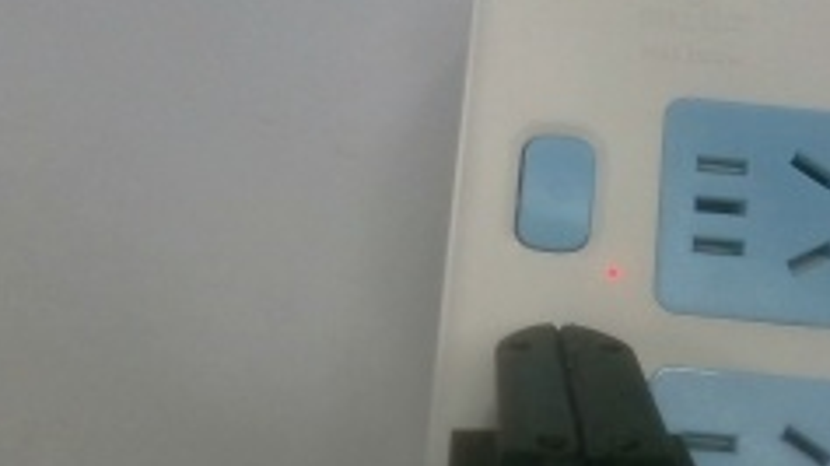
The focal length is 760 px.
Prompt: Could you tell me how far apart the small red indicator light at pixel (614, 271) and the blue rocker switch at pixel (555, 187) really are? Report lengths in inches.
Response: The distance is about 0.6 in.

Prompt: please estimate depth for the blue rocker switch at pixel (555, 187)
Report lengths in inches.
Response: About 4.6 in.

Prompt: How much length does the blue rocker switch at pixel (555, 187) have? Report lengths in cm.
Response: It measures roughly 1.8 cm.

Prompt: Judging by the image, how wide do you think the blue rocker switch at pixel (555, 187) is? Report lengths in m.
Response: I'd say 0.011 m.

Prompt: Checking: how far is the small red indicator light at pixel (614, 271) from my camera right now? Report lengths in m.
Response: That's 0.114 m.

